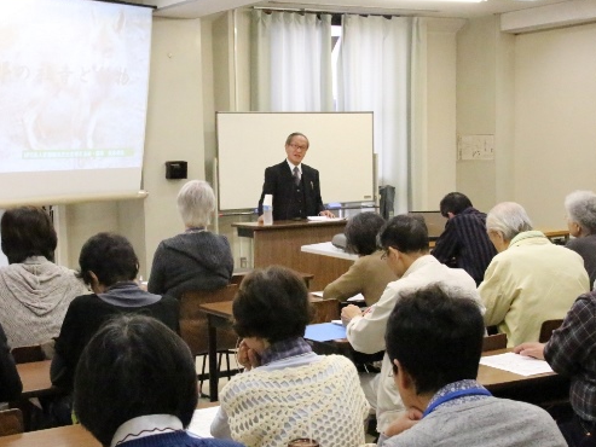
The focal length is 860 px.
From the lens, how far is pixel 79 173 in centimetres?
739

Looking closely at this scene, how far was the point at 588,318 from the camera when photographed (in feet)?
9.36

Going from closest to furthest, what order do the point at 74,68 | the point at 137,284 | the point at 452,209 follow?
1. the point at 137,284
2. the point at 452,209
3. the point at 74,68

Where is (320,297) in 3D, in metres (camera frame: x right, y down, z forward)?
(0.12, 0.40, 4.68)

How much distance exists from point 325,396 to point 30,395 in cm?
137

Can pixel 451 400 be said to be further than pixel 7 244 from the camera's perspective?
No

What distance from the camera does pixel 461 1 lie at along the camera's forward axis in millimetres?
9057

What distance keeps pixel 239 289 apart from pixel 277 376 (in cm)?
33

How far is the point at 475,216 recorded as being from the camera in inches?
220

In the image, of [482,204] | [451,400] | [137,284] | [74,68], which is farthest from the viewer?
[482,204]

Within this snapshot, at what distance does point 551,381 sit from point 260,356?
1454mm

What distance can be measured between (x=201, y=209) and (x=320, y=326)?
1.27 metres

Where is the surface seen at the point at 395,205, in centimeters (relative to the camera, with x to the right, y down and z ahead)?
(112, -20, 994)

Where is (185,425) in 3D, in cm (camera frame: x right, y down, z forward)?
(-20, 36, 152)

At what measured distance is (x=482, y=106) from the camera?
407 inches

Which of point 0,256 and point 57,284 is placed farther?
point 0,256

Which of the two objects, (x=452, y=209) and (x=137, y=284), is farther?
(x=452, y=209)

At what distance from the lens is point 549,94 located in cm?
1003

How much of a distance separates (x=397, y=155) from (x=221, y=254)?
17.5 ft

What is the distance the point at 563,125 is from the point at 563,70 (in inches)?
24.1

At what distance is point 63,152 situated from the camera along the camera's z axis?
727 centimetres

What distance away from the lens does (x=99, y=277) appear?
11.2 feet

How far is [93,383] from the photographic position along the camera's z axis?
1.46m
